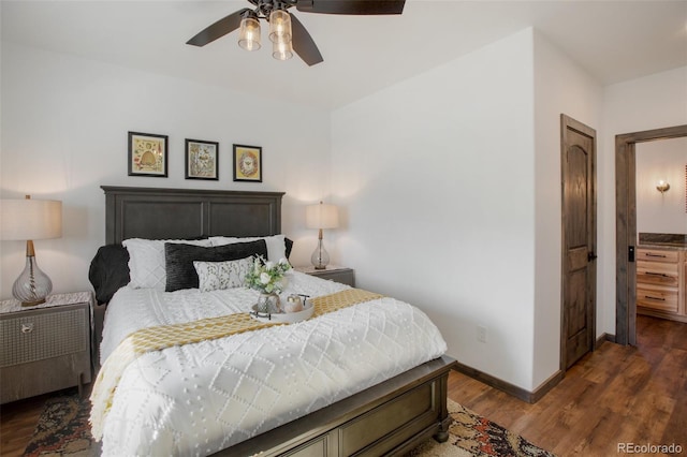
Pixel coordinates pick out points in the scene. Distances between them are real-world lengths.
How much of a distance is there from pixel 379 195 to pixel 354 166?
56 centimetres

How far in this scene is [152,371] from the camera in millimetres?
1209

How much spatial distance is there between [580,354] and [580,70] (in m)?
2.54

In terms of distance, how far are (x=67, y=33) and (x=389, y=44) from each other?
237 cm

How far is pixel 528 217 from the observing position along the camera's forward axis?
236 cm

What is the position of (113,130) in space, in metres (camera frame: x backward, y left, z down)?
(-2.93, 2.03, -0.86)

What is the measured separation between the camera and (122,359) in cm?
134

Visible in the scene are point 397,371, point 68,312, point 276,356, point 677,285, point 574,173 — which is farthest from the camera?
point 677,285

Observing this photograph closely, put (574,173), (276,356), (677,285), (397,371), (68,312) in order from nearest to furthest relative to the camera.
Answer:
(276,356) → (397,371) → (68,312) → (574,173) → (677,285)

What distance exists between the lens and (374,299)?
84.5 inches

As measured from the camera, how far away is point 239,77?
10.6 ft

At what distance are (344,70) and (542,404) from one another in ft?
10.2

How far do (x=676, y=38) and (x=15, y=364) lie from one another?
5.17 meters

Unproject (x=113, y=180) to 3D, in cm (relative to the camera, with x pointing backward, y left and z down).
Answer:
(-295, 204, -42)

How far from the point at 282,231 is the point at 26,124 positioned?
2.36 meters

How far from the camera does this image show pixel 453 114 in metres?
2.84

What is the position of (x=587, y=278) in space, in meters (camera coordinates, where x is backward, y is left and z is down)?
(-3.12, -2.29, 0.47)

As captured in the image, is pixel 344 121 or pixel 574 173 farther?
pixel 344 121

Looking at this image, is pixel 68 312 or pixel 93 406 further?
pixel 68 312

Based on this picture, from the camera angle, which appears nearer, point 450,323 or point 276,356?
point 276,356

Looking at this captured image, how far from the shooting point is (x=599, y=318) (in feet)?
11.1

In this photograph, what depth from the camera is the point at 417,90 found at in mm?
3162

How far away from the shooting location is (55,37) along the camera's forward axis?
2467mm
